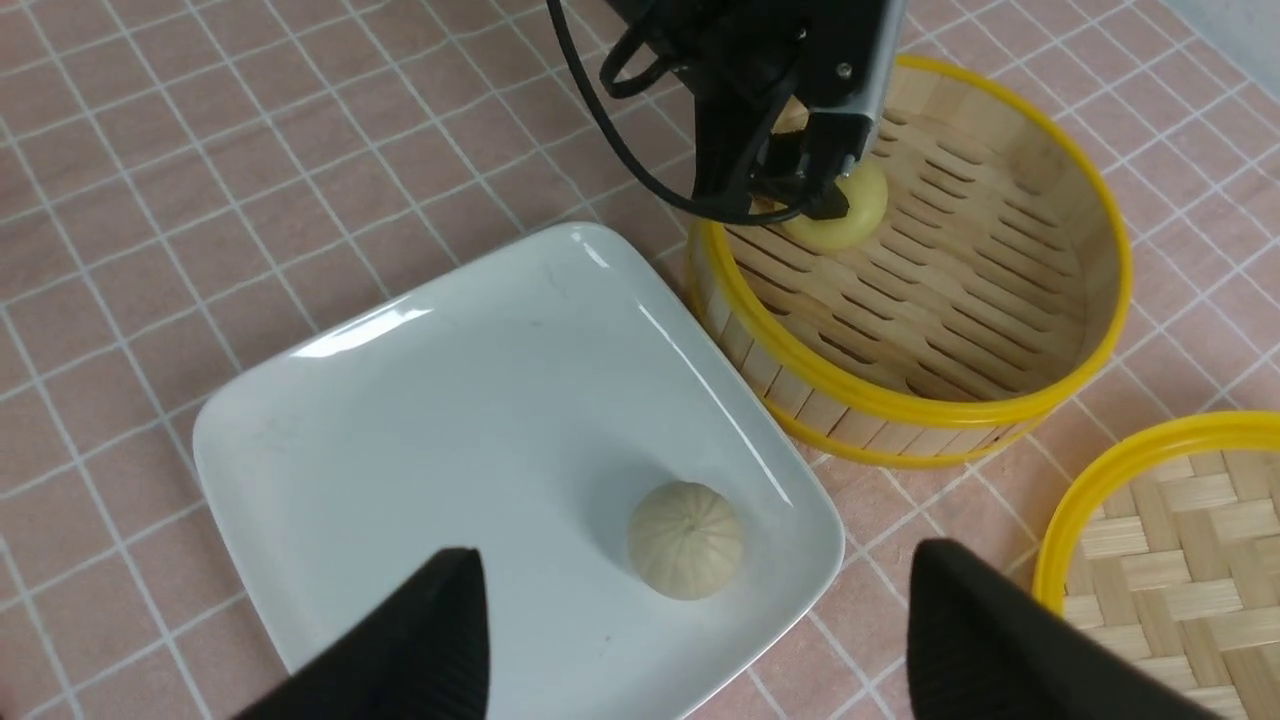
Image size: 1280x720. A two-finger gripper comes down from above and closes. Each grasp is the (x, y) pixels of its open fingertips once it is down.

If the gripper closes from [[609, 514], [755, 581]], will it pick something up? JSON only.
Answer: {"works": true}

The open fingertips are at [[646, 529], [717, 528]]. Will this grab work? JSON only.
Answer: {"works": false, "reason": "too_narrow"}

